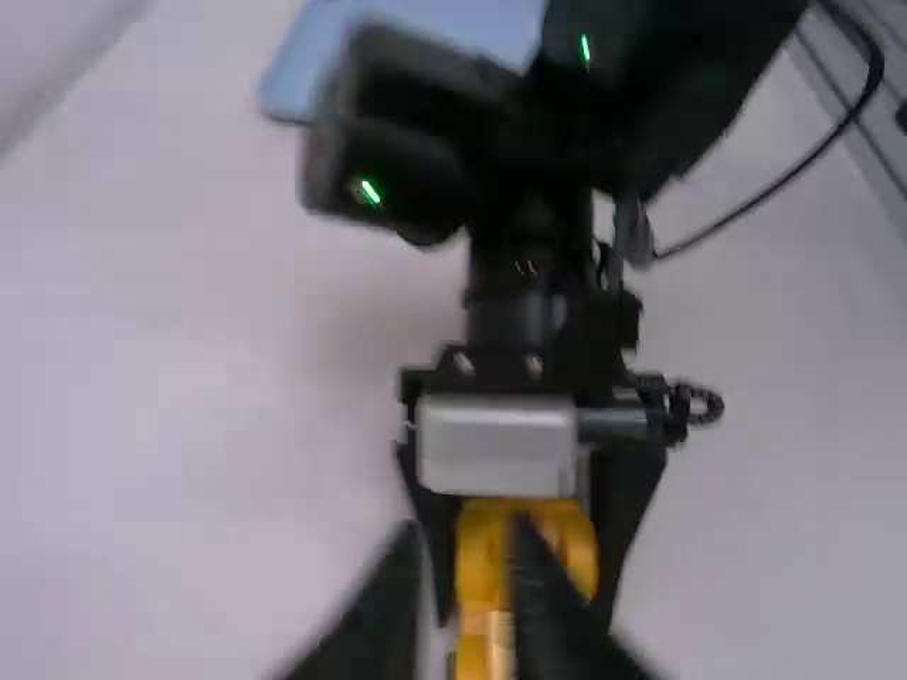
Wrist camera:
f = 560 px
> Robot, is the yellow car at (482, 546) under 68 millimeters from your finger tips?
No.
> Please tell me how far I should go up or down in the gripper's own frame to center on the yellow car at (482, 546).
94 millimeters down.
